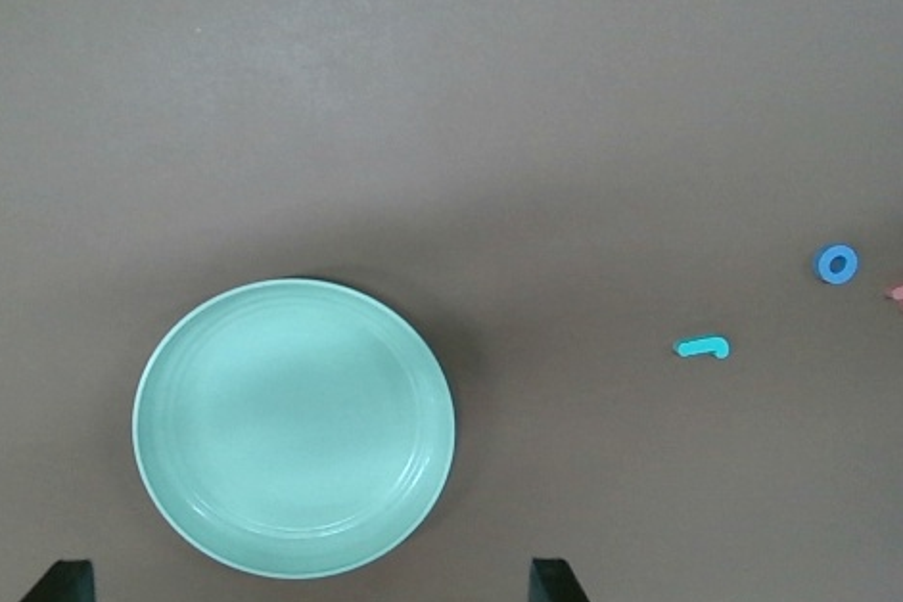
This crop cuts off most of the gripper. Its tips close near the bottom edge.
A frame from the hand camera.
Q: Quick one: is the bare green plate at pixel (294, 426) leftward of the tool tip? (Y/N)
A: Y.
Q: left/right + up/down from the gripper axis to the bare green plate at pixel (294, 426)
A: Left 3.3 centimetres; down 5.0 centimetres.
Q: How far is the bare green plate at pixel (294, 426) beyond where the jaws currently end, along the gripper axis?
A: 31.2 centimetres.
